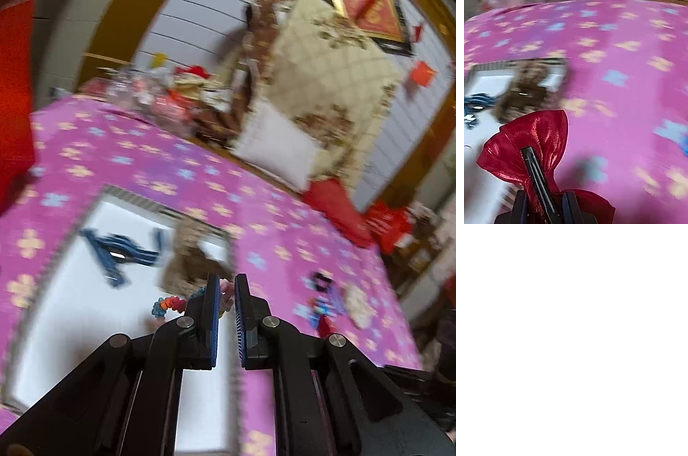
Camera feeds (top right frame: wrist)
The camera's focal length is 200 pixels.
The depth at the shiny red bow hair clip near (533, 142) is 5 in.
Out of the point at (631, 17) and the point at (483, 73), closest to the camera is the point at (483, 73).
The range from the camera to the point at (650, 219) is 7 in.
The direct distance between the shiny red bow hair clip near (533, 142) and the point at (631, 17) works out to 19 in.
The z-distance from the camera to the point at (469, 29) is 25 in.
The range offset of the point at (636, 134) beyond the point at (536, 192) is 6 in.
The camera is separated from the point at (646, 25) by 17 in.
